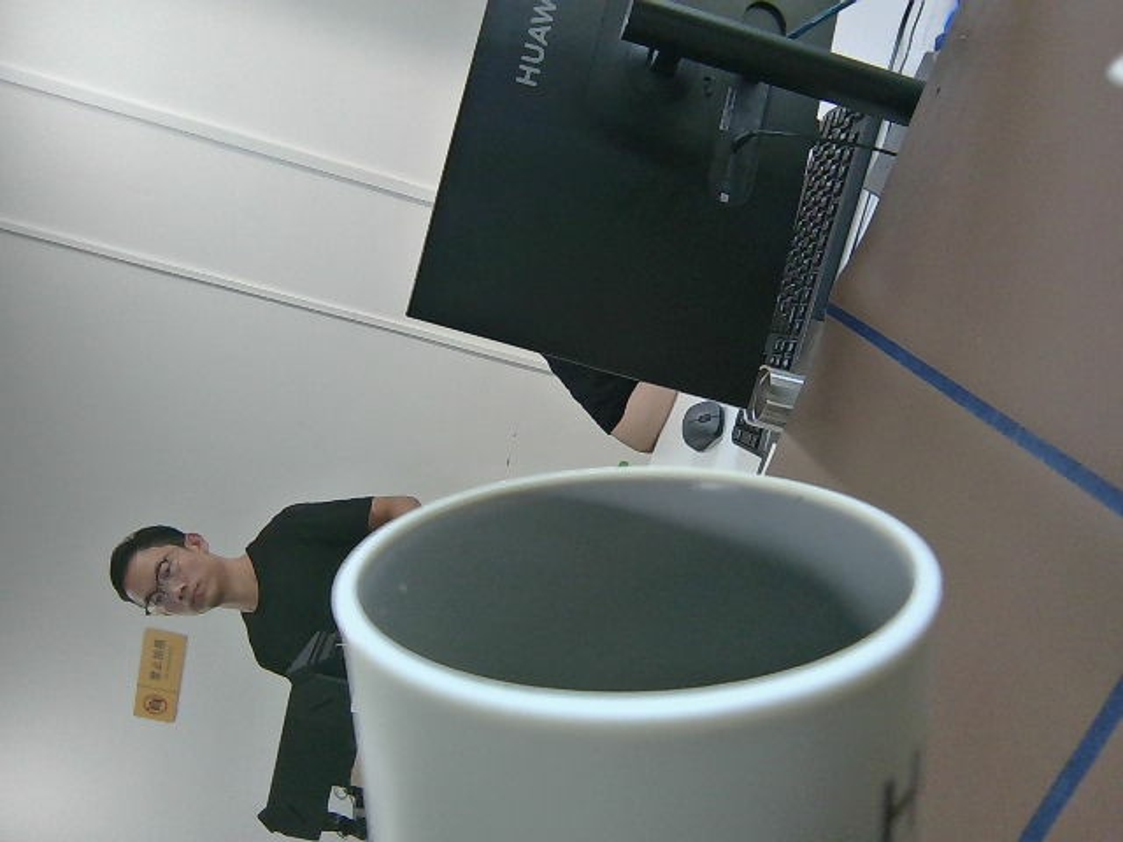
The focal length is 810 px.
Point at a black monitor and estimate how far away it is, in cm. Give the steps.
Location: (609, 227)
Opposite edges: (451, 142), (790, 231)
Size in pixels = √((790 - 451)² + (231 - 142)²) = 350 px
Actual size ≈ 31.1 cm
Depth = focal length · actual size / size in pixels = 810 · 31.1 / 350 = 72.0 cm
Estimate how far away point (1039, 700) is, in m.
0.382
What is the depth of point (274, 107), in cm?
239.2
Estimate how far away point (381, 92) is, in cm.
240.6
